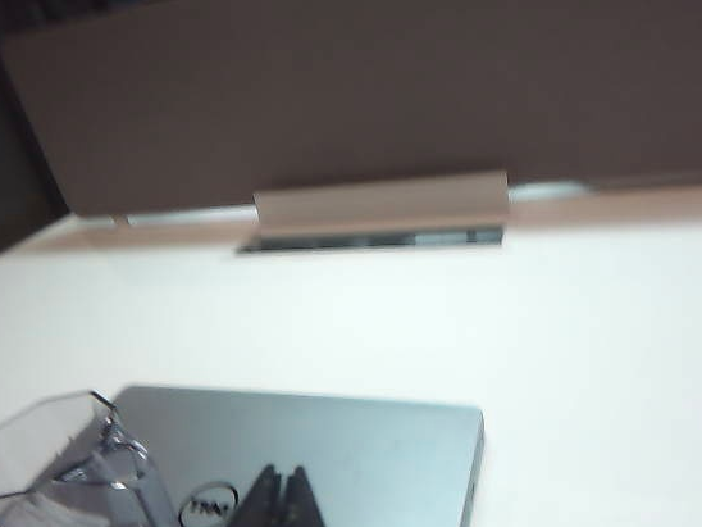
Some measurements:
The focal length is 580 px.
How far off is the laptop at pixel x=346, y=472 from whoever took this picture, in centimeters? Tell me briefly.
Maybe 38 centimeters.

How far off is the spot at pixel x=472, y=508 from whoever took this picture, in centimeters? Tell me briefly.
Maybe 36 centimeters.

How far off is the spot at pixel x=39, y=312 from whoever took this picture, in centimeters? Tell me briefly.
Maybe 79 centimeters.

How far off is the spot at pixel x=483, y=3 from whoever took this picture, in centimeters? Tell me briefly.
Maybe 67 centimeters.

How far off is the spot at pixel x=388, y=208 from whoever took this picture, in centimeters? Tell me briefly.
Maybe 80 centimeters.

How far off is the spot at pixel x=390, y=498 from whoever took this picture, in centimeters? Tell me briefly.
Maybe 36 centimeters.

